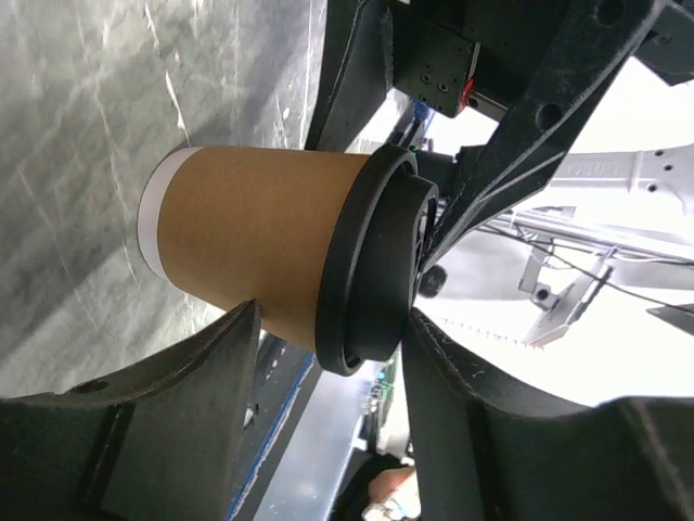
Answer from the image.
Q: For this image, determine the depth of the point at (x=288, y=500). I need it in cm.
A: In this image, the depth of the point at (x=288, y=500) is roughly 46.4 centimeters.
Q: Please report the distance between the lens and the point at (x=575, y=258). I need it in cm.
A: In this image, the depth of the point at (x=575, y=258) is roughly 87.5 centimeters.
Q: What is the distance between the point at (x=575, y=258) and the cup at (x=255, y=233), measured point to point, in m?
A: distance from the point at (x=575, y=258) to the cup at (x=255, y=233) is roughly 0.895 meters
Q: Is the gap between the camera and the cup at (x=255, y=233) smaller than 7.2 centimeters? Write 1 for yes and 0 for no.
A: 0
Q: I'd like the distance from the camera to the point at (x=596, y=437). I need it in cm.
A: The point at (x=596, y=437) is at a depth of 3.9 centimeters.
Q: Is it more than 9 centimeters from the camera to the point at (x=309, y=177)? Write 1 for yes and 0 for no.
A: 1
